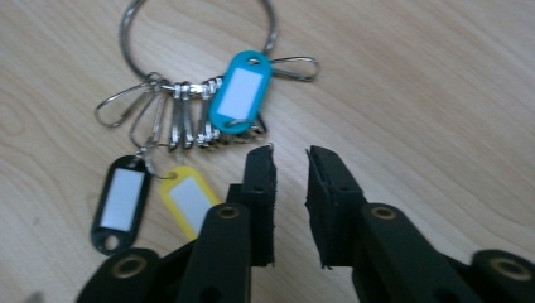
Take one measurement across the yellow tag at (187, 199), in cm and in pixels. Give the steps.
Physical size ≈ 2.2 cm
Edge pixels: (170, 212), (207, 186)
Apparent size = √((207 − 170)² + (212 − 186)²) = 45 px
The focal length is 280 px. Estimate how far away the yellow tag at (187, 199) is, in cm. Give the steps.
Distance = focal length × physical size ÷ apparent size = 280 × 2.2 ÷ 45 = 13.7 cm
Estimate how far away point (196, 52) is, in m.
0.16
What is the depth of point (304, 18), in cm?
16.6
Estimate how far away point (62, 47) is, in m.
0.16
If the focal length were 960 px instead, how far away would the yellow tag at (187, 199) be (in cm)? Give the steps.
Distance = focal length × physical size ÷ apparent size = 960 × 2.2 ÷ 45 = 46.9 cm
